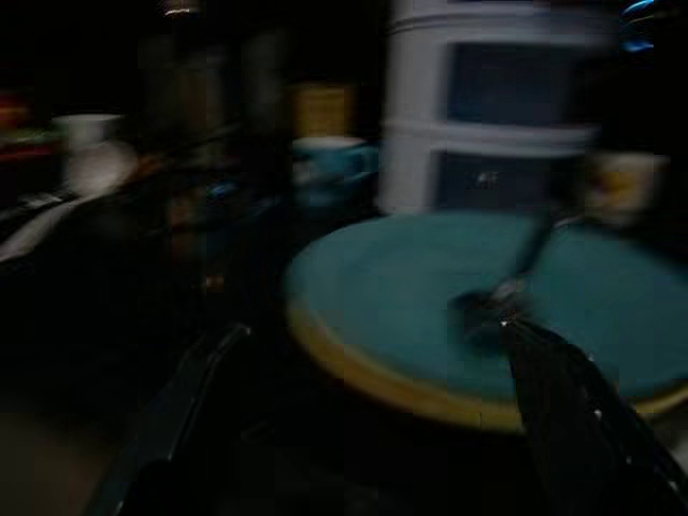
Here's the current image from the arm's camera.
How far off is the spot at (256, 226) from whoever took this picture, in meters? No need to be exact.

0.50 m

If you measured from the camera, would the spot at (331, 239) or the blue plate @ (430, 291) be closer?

The blue plate @ (430, 291)

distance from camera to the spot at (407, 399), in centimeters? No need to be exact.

16 cm

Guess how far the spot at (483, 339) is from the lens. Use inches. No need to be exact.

8 in

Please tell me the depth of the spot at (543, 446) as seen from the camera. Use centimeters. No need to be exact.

9 cm

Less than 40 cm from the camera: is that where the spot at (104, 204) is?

No

